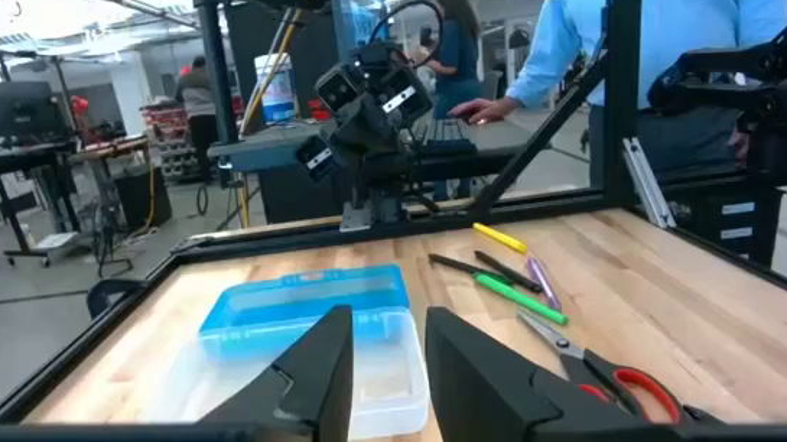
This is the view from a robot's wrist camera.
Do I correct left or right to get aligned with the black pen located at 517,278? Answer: Right
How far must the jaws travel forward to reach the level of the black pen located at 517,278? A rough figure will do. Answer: About 35 cm
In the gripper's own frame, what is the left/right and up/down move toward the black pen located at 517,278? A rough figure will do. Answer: Right by 17 cm / down by 14 cm
